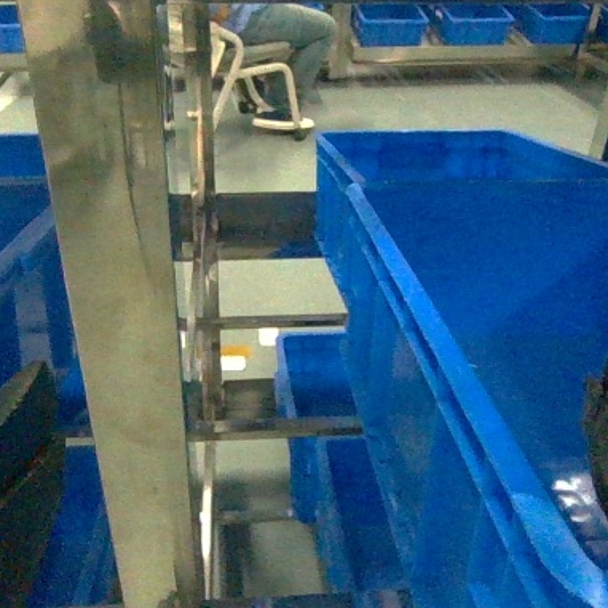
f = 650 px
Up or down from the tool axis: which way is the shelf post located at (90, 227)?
down
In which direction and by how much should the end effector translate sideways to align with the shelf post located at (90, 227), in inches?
2.6 to the left
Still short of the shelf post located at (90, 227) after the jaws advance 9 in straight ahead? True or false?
False
